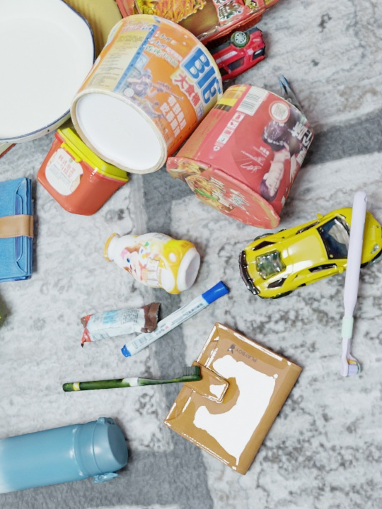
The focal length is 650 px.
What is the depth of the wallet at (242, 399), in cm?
70.7
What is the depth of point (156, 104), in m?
0.67
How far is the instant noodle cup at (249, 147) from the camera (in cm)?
69.7
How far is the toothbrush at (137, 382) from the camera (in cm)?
74.7
